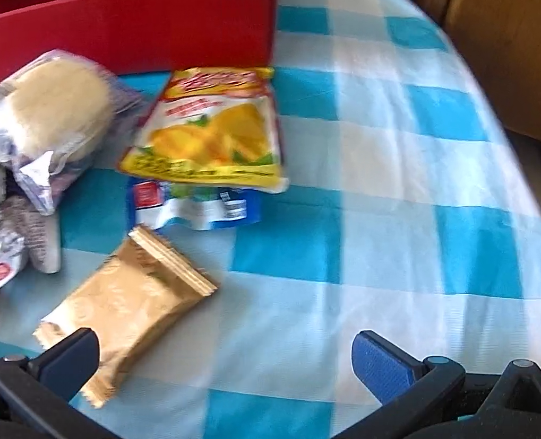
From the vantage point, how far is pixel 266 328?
172 millimetres

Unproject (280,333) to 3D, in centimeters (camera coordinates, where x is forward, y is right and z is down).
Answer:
(17.2, 0.5, 5.0)

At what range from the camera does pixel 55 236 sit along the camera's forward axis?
0.18 meters

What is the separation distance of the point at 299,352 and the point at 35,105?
0.17m

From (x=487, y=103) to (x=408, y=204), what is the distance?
0.457 ft

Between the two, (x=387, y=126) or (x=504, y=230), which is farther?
(x=387, y=126)

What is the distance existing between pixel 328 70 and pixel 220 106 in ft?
0.39

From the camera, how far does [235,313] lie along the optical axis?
17.5 centimetres

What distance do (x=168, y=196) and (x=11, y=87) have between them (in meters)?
0.10

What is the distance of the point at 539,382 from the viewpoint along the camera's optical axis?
71 millimetres

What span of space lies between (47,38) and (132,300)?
195 millimetres

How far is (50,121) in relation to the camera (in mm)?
164

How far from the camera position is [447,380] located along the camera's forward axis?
0.08 metres

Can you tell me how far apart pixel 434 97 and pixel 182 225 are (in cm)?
20.6

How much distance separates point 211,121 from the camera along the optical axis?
18.9cm

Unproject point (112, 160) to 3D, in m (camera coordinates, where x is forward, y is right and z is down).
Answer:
(0.217, -0.091, -0.035)

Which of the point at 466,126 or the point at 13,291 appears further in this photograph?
the point at 466,126

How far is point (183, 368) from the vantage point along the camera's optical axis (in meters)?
0.16

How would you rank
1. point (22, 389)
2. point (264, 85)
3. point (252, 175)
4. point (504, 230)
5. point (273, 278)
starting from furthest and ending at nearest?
point (264, 85) → point (504, 230) → point (273, 278) → point (252, 175) → point (22, 389)

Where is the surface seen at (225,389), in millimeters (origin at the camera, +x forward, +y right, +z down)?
(156, -18, 72)

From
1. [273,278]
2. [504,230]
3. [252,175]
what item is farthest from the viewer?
[504,230]

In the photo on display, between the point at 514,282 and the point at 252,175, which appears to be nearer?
the point at 252,175

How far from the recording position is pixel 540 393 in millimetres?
69
